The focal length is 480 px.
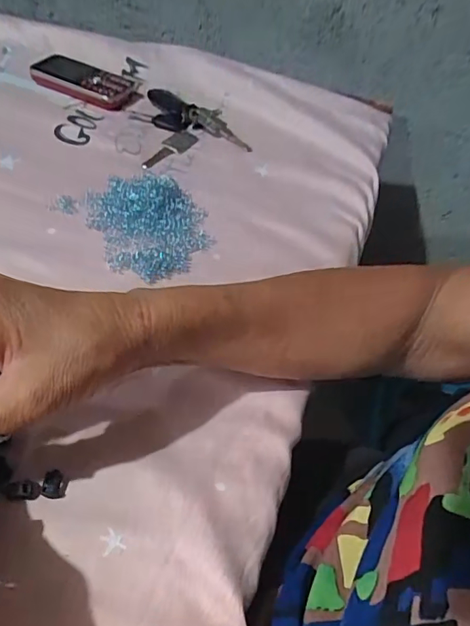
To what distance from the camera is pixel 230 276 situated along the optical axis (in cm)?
40.4

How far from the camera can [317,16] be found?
71.1 centimetres

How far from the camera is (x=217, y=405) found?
0.312m

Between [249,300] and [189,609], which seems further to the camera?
[249,300]

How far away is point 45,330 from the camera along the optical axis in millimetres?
215

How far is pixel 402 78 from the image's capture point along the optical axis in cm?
72.0

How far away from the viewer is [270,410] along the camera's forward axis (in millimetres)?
315

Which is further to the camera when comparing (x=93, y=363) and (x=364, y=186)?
(x=364, y=186)

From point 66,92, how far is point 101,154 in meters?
0.126

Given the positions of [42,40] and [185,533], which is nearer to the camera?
[185,533]

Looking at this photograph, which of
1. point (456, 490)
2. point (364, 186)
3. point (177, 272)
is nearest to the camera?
point (456, 490)

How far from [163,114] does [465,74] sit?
0.390m

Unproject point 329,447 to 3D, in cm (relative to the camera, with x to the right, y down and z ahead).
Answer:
(8.3, 12.3, 43.6)

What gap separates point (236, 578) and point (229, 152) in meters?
0.413

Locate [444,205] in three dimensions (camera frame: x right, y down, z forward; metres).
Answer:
(0.301, -0.150, 0.779)

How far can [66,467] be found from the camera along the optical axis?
0.264 m

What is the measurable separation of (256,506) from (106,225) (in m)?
0.265

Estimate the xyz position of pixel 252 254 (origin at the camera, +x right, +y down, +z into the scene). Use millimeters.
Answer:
(12, -47, 423)

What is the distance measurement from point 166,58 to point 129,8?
0.244m

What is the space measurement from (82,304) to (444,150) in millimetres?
659

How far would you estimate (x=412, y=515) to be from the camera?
20.9 centimetres

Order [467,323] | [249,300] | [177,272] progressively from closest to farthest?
1. [249,300]
2. [467,323]
3. [177,272]

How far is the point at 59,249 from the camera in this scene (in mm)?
393
